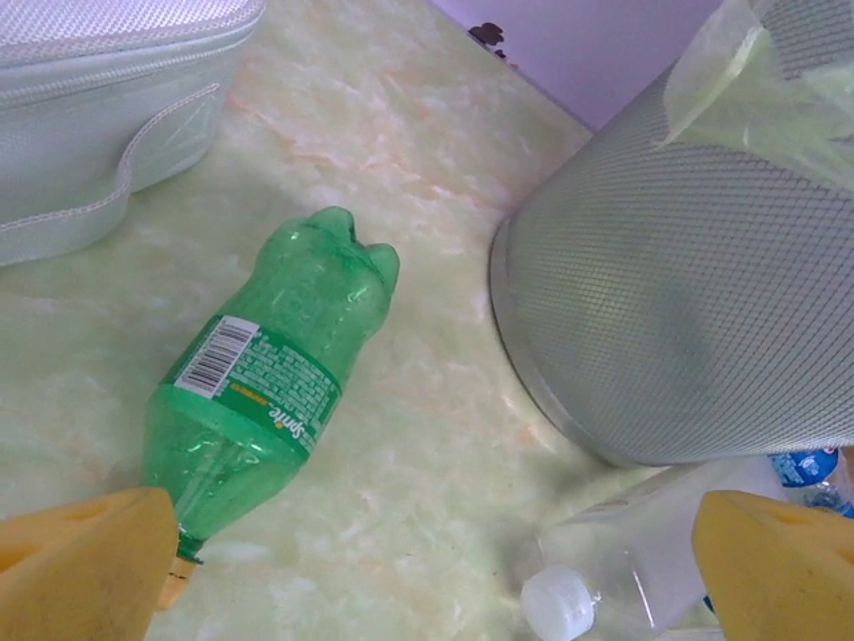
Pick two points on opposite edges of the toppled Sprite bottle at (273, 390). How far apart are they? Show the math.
True span ≈ 5.9 cm
Opposite edges: (198, 334), (325, 429)
Apparent span = √((325 - 198)² + (429 - 334)²) = 159 px
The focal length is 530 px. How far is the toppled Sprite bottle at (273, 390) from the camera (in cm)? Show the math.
Depth = focal length · true span / apparent span = 530 · 5.9 / 159 = 19.7 cm
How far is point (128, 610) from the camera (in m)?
0.082
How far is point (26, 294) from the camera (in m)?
0.203
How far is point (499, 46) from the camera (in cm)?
49.2
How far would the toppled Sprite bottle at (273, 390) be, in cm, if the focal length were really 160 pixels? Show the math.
Depth = focal length · true span / apparent span = 160 · 5.9 / 159 = 5.9 cm
